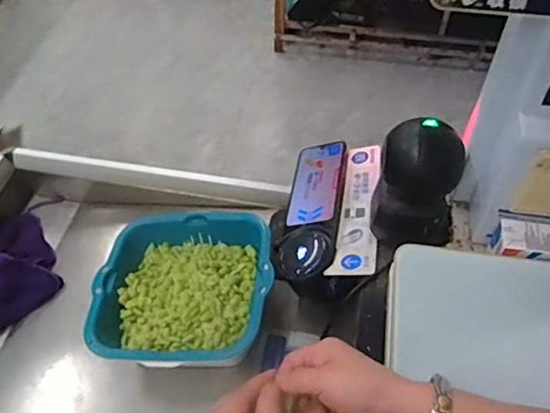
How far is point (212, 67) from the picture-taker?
101.19 inches

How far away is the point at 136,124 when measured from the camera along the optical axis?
235.4 centimetres

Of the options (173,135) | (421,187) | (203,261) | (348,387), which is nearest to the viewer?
(348,387)

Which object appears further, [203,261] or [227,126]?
[227,126]

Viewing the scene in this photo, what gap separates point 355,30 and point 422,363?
2546 millimetres

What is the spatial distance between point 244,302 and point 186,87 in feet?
6.408

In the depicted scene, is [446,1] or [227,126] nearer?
[446,1]

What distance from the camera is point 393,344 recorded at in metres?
0.523

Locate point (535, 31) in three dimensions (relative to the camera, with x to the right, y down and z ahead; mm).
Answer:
(246, -164, 510)

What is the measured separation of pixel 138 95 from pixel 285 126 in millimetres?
716

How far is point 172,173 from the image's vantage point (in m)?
0.915

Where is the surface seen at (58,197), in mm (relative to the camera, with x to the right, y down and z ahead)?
(-399, -16, 1001)

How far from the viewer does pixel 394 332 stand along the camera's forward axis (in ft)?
1.730

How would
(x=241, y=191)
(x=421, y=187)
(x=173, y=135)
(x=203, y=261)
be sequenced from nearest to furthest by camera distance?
1. (x=421, y=187)
2. (x=203, y=261)
3. (x=241, y=191)
4. (x=173, y=135)

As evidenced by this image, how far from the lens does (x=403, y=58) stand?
2807 mm

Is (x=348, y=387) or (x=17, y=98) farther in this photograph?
(x=17, y=98)

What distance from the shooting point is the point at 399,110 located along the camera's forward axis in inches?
90.70

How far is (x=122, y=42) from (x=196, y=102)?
20.05 inches

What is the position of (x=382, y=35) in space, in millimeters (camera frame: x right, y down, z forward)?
(554, -880, 2795)

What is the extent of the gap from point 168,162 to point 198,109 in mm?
344

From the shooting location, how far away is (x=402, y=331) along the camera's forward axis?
1.726ft

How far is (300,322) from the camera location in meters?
0.744

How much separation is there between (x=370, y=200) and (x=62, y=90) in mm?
2082
